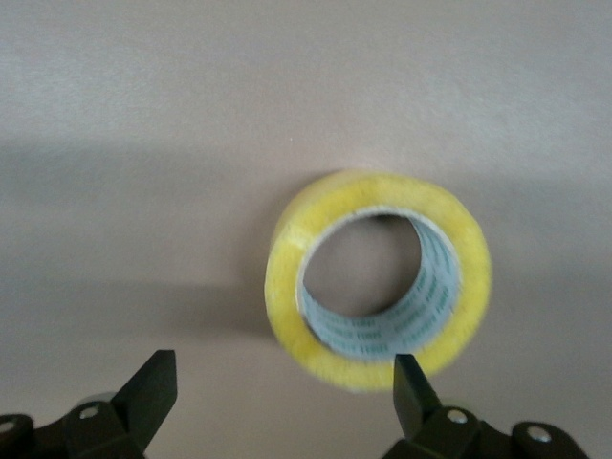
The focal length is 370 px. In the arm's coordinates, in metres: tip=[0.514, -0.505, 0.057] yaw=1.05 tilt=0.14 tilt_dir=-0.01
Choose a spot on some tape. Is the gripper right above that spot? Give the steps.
Tape: at (434, 320)
Going straight down, the gripper lands at: (285, 363)
Error right in the image ≈ 0.075 m
Error up in the image ≈ 0.012 m
Image right, in the arm's axes = (cos(yaw), sin(yaw)) = (cos(1.05), sin(1.05)) = (0.498, 0.867)
Image up, in the arm's axes = (-sin(yaw), cos(yaw)) = (-0.867, 0.498)
Move = error right · image right + error up · image up = 0.075 · (0.498, 0.867) + 0.012 · (-0.867, 0.498) = (0.027, 0.071) m
Goal = tip + move = (0.514, -0.505) + (0.027, 0.071) = (0.541, -0.434) m
Distance to move = √(0.027² + 0.071²) = 0.076 m
Lined up (within 0.02 m)? 0.076 ≥ 0.02, so no
